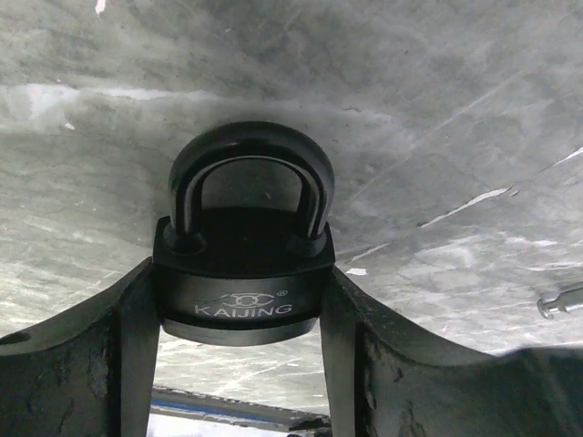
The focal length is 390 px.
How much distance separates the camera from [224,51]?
0.080 m

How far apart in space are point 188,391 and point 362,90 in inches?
13.43

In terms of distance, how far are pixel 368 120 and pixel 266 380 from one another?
270mm

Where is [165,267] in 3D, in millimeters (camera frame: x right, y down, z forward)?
(-36, 14, 110)

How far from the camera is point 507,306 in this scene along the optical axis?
19.2 cm

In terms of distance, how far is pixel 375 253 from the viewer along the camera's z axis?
0.489 ft

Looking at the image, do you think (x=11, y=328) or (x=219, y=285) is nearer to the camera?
(x=219, y=285)

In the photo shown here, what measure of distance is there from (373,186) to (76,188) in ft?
0.291

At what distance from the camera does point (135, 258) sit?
5.88 inches

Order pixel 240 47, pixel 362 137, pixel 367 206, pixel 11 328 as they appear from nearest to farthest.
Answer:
pixel 240 47 → pixel 362 137 → pixel 367 206 → pixel 11 328

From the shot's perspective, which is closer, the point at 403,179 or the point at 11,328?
the point at 403,179

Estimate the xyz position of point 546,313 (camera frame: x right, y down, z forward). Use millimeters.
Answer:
(111, 42, 179)

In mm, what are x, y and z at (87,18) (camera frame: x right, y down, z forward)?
(-39, -39, 73)

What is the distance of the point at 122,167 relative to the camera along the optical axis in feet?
0.352

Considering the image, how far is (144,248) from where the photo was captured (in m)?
0.144

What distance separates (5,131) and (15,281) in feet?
0.328

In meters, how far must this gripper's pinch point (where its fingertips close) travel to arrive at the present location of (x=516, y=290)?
0.120

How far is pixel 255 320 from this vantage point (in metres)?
0.122

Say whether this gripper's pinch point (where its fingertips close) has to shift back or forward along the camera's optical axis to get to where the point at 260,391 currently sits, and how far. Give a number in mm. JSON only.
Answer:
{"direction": "forward", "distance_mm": 201}

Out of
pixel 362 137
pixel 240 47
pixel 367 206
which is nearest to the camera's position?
pixel 240 47

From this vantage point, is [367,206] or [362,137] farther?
[367,206]

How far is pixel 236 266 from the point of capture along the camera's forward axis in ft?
0.366

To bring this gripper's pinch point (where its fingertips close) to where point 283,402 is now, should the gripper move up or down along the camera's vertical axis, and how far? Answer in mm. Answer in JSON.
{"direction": "down", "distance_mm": 166}

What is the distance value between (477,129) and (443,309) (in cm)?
11.8

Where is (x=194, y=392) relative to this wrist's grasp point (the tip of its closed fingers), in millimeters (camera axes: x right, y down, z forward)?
(-72, 144, 209)

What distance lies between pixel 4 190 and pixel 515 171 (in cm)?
15.1

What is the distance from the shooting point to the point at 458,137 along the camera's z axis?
102mm
